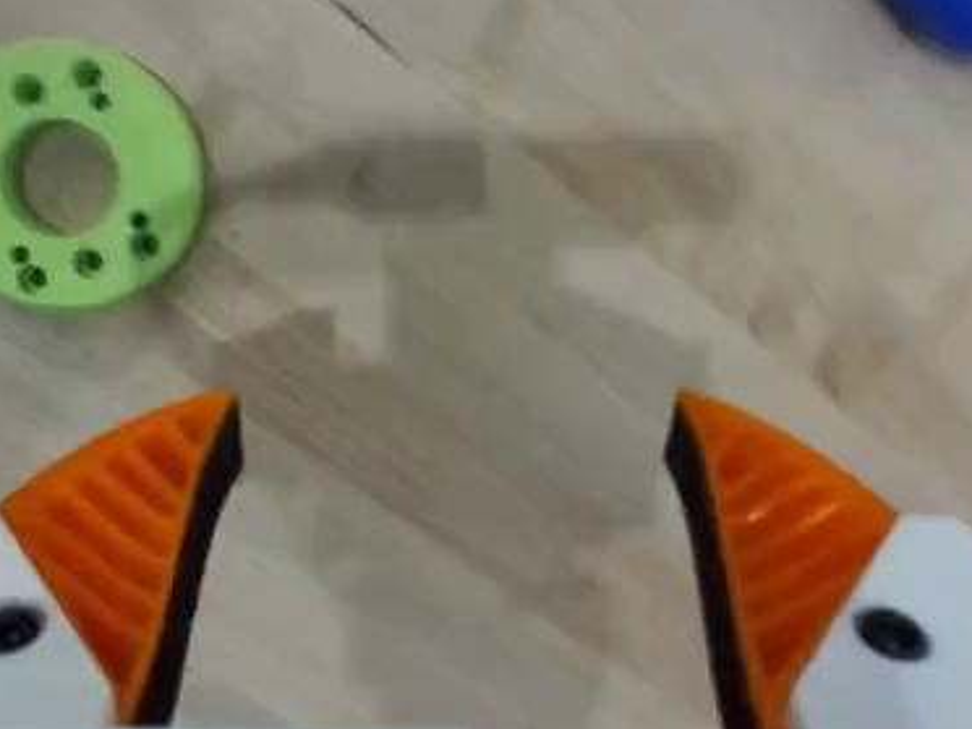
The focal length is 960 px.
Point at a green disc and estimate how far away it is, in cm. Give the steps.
Position in the image: (43, 84)
Edges: (61, 40), (61, 307)
Span in pixels = 307 - 40 = 267 px
Physical span ≈ 8.6 cm
Distance from the camera = focal length * physical span / span in pixels = 960 * 8.6 / 267 = 30.9 cm
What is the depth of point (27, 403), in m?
0.342
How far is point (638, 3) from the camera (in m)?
0.339
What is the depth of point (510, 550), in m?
0.370
